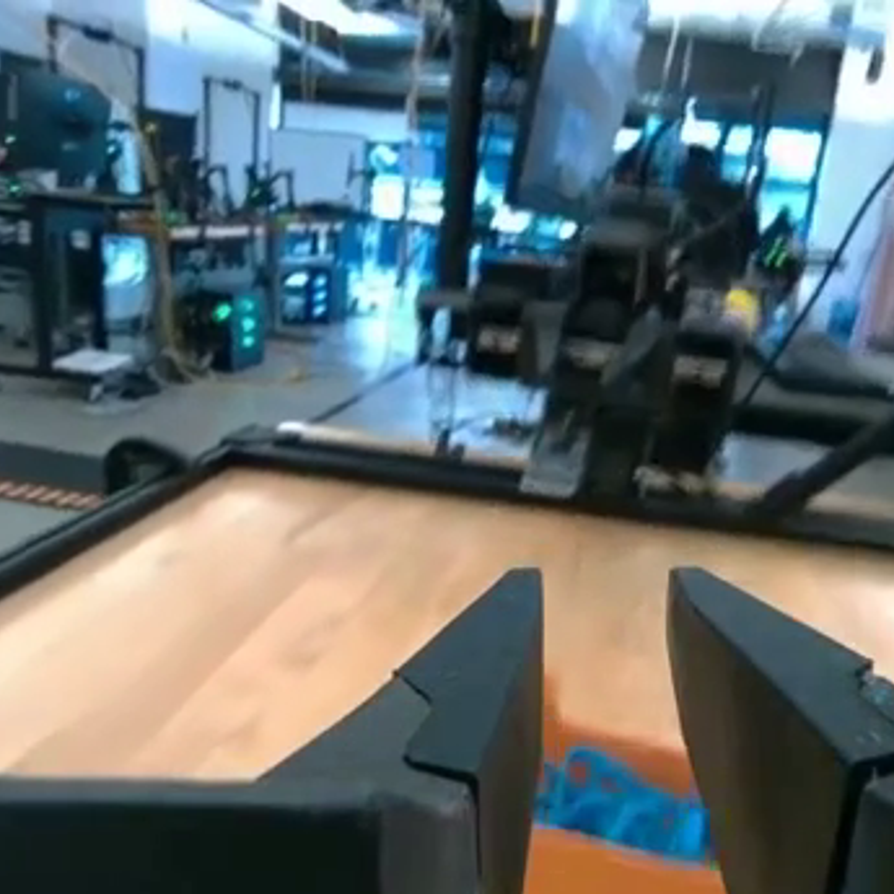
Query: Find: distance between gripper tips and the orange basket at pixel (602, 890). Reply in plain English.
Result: The gap between the jaw tips and the orange basket at pixel (602, 890) is about 21.2 centimetres.
